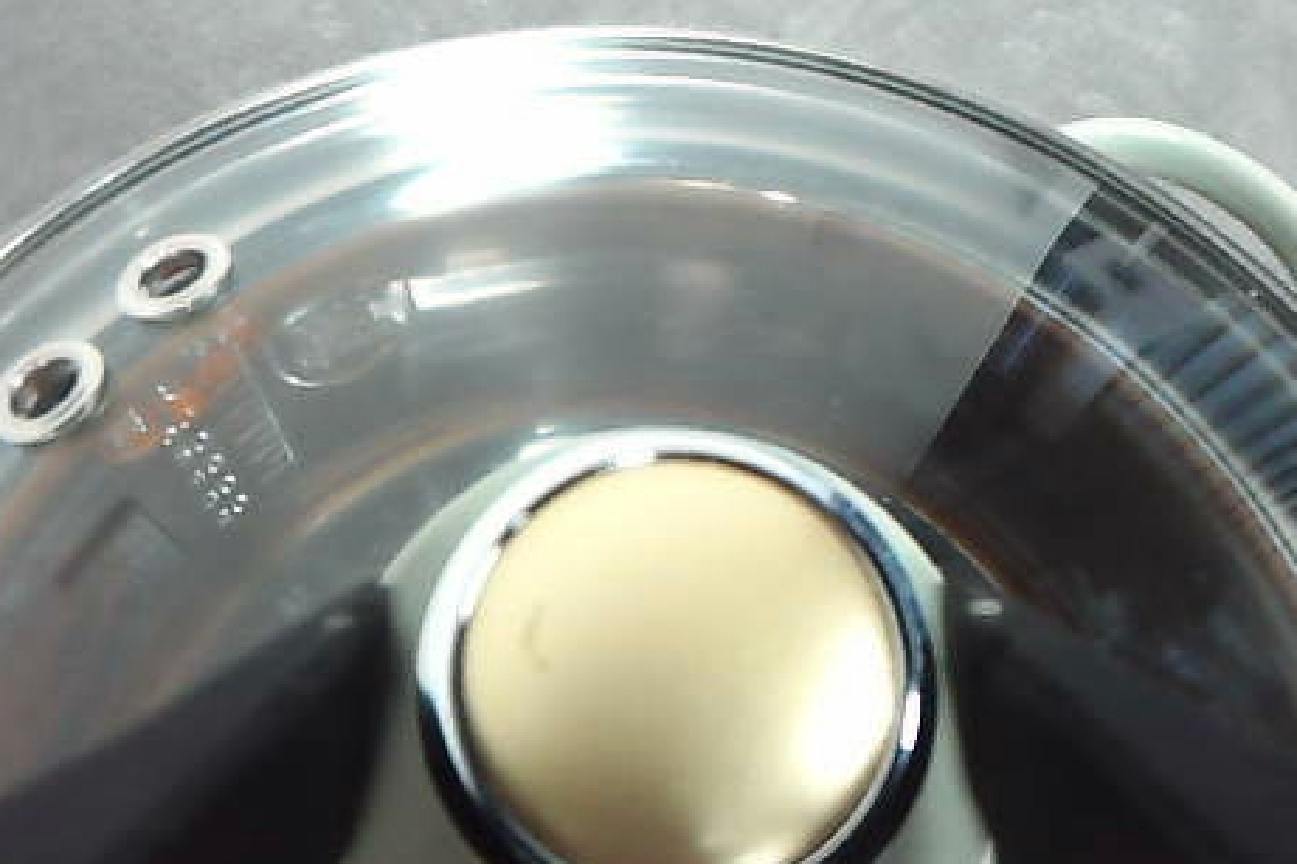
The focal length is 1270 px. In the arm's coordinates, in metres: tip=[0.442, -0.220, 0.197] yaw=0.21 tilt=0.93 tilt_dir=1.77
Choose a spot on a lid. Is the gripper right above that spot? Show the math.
Lid: pixel (592, 246)
Where the gripper would land: (664, 618)
Error right in the image ≈ -0.011 m
Error up in the image ≈ 0.081 m
Image right, in the arm's axes = (cos(yaw), sin(yaw)) = (cos(0.21), sin(0.21)) = (0.978, 0.208)
Image up, in the arm's axes = (-sin(yaw), cos(yaw)) = (-0.208, 0.978)
Move = error right × image right + error up × image up = -0.011 × (0.978, 0.208) + 0.081 × (-0.208, 0.978) = (-0.028, 0.077) m
New position = tip + move = (0.442, -0.220) + (-0.028, 0.077) = (0.414, -0.143) m
Length of the move = √((-0.028)² + 0.077²) = 0.082 m
Lined up (within 0.02 m)? 0.082 ≥ 0.02, so no
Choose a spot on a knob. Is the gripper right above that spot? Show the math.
Knob: pixel (687, 668)
Where the gripper would land: (664, 618)
Error right in the image ≈ 0.001 m
Error up in the image ≈ -0.013 m
Image right, in the arm's axes = (cos(yaw), sin(yaw)) = (cos(0.21), sin(0.21)) = (0.978, 0.208)
Image up, in the arm's axes = (-sin(yaw), cos(yaw)) = (-0.208, 0.978)
Move = error right × image right + error up × image up = 0.001 × (0.978, 0.208) + (-0.013) × (-0.208, 0.978) = (0.004, -0.013) m
New position = tip + move = (0.442, -0.220) + (0.004, -0.013) = (0.446, -0.233) m
Length of the move = √(0.004² + (-0.013)²) = 0.014 m
Lined up (within 0.02 m)? 0.014 < 0.02, so yes
